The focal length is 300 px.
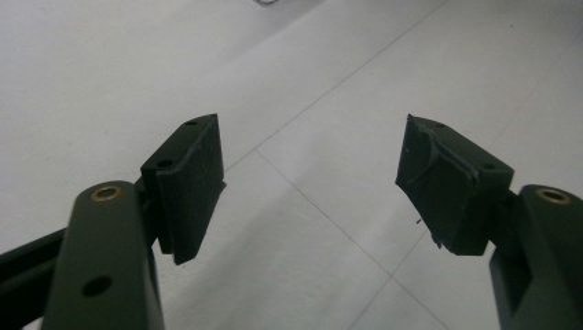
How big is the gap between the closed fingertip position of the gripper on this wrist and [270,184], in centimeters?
5.1

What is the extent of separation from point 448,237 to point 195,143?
7.8 centimetres

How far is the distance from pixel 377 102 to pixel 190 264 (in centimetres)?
13.8

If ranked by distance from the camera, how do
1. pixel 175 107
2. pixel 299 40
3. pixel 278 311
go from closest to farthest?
pixel 278 311, pixel 175 107, pixel 299 40

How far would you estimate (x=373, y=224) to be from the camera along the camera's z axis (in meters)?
0.146

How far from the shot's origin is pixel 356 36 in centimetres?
21.2

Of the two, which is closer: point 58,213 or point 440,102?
point 58,213

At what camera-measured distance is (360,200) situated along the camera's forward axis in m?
0.152

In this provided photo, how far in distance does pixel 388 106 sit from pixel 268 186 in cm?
9.0

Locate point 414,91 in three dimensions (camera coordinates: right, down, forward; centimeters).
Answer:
(7.8, -4.7, 18.9)

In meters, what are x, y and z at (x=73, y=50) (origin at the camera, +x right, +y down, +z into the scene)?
(-0.142, -0.075, 0.192)

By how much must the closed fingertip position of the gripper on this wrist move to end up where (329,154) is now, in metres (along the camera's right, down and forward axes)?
(0.016, -0.001, 0.056)

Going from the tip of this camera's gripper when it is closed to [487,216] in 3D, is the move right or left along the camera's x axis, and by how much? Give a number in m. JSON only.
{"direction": "right", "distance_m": 0.046}

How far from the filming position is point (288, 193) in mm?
152

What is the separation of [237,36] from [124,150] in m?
0.108

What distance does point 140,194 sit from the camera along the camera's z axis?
3.13 inches

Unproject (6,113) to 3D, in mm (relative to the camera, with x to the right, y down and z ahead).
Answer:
(-159, -29, 165)

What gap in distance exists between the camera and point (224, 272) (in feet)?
0.430

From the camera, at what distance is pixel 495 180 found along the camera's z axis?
72mm

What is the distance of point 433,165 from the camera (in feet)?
0.291

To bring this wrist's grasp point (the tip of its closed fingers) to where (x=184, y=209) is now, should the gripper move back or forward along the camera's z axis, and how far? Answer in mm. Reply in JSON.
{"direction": "back", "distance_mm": 26}

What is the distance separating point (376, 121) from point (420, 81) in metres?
0.047

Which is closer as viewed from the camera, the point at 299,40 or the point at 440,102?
the point at 440,102

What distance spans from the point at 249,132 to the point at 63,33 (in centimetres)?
15.0

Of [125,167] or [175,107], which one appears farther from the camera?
[175,107]

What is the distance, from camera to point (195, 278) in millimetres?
129

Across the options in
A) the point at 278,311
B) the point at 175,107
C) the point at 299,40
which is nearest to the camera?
the point at 278,311
